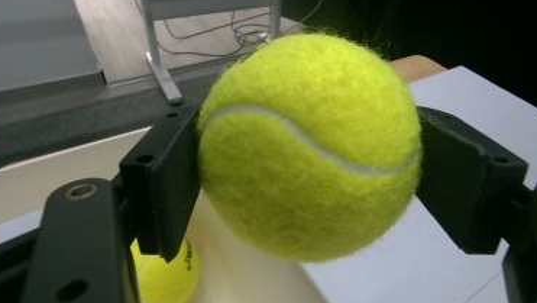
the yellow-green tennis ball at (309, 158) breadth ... 7 cm
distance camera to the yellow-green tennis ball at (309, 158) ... 8 cm
